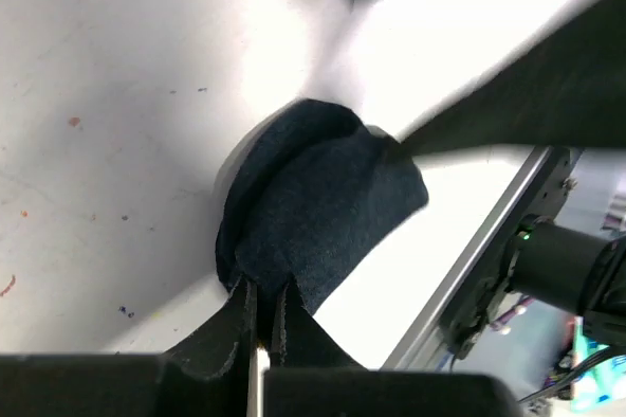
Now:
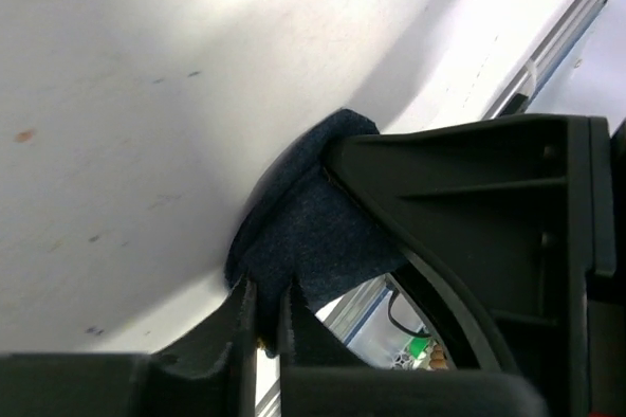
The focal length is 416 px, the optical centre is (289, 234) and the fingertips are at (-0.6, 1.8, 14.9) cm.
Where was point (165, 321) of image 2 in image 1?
[192, 320]
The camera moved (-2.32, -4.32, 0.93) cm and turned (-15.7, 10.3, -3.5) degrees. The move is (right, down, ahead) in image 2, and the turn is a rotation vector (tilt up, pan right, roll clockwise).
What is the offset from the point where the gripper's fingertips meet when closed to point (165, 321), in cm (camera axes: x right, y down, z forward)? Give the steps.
In image 1: (192, 320)
Lens distortion: small
Corrected for the turn = (192, 320) rotated by (15.7, -10.3, 3.5) degrees = (109, 198)
Parallax in y = 198 - 321 = -123 px
Pixels from centre = 198 - 234 = -36 px
Depth = (focal length * move down - pixels from centre * move ahead) / parallax = (416 * (-4.32) - (-36) * 0.93) / (-123) = (-1797.12 - (-33.48)) / (-123) = -1763.64 / (-123) = 14.3 cm
Right of the camera = (x - centre x) * depth / focal length = (165 - 289) * 14.3 / 416 = -4.3 cm
Down from the camera = (y - centre y) * depth / focal length = (321 - 234) * 14.3 / 416 = 3.0 cm
From the fingertips = (right, down, depth) - fingertips = (-4.3, 3.0, 14.3) - (-0.6, 1.8, 14.9) = (-3.7, 1.2, -0.6) cm
Would closing now pinch that exact spot? maybe
